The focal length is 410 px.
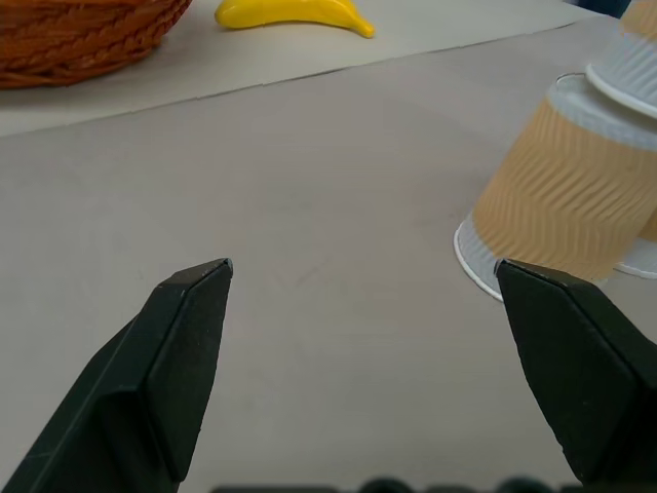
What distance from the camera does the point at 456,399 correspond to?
0.470 ft

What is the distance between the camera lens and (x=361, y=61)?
373 mm

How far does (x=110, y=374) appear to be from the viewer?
0.199 ft

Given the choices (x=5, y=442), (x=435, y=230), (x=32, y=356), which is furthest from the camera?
(x=435, y=230)

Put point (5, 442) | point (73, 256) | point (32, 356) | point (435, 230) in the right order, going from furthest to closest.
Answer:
1. point (435, 230)
2. point (73, 256)
3. point (32, 356)
4. point (5, 442)

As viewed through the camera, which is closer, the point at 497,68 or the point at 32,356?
the point at 32,356

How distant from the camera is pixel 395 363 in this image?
0.500ft

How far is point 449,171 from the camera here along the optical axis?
256 mm

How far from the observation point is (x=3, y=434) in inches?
4.63

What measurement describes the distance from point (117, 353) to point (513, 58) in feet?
1.634

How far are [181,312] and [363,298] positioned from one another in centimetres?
11.2

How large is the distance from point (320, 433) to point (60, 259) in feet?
0.429

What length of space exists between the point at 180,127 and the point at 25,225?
0.108 metres

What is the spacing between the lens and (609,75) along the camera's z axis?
14.3 centimetres

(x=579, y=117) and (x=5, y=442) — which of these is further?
(x=579, y=117)

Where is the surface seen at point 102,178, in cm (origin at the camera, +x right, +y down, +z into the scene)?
(-12.0, -3.7, 21.2)

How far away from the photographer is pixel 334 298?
173mm

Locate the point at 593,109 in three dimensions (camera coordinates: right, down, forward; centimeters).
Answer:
(9.5, -5.0, 14.4)

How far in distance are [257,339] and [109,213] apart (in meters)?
0.102

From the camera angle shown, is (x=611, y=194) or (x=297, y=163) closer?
(x=611, y=194)

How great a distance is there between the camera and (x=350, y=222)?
8.27 inches

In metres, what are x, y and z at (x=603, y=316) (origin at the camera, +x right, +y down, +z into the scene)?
(0.048, 0.012, 0.071)
